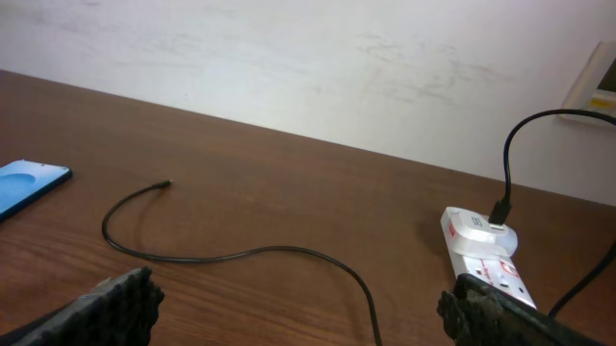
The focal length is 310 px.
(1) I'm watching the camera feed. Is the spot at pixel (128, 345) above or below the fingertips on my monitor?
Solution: below
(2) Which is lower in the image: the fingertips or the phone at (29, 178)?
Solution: the fingertips
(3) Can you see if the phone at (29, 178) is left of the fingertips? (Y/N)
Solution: Y
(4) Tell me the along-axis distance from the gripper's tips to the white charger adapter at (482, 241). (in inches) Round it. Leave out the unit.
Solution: 8
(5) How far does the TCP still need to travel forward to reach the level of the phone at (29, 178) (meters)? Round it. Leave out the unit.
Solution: 0.26
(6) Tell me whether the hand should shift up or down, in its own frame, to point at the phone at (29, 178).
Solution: down
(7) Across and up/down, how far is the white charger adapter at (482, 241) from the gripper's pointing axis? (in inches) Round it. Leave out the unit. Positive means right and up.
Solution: [8, -5]
